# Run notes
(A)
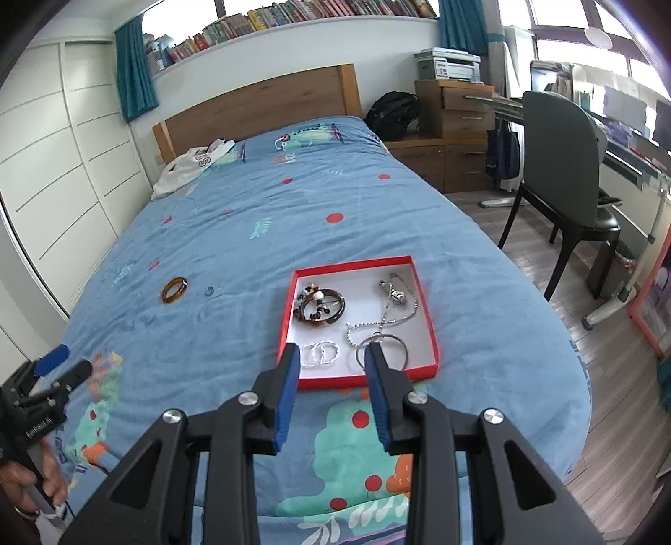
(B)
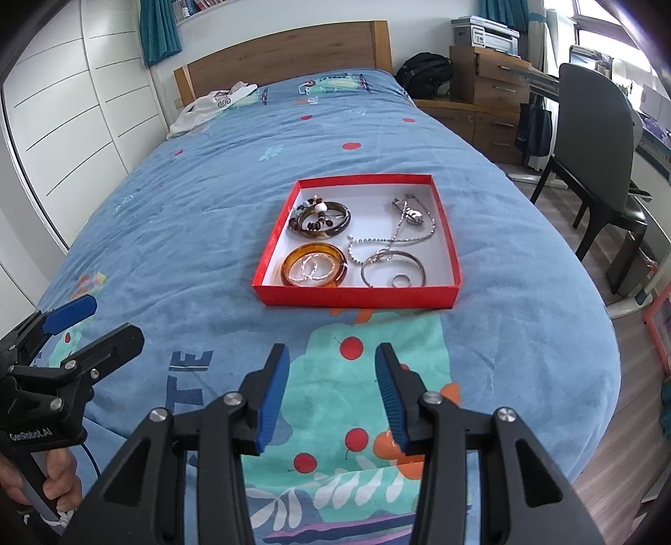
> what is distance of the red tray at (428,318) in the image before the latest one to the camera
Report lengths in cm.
The depth is 33.1 centimetres.
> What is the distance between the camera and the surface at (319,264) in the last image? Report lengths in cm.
That's 30.5 centimetres.
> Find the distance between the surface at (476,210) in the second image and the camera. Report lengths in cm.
It's 32.0 centimetres away.
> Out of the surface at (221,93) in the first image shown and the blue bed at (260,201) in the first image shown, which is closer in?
That would be the blue bed at (260,201) in the first image shown.
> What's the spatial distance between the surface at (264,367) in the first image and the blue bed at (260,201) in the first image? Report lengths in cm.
Around 61.8 centimetres, point to point.
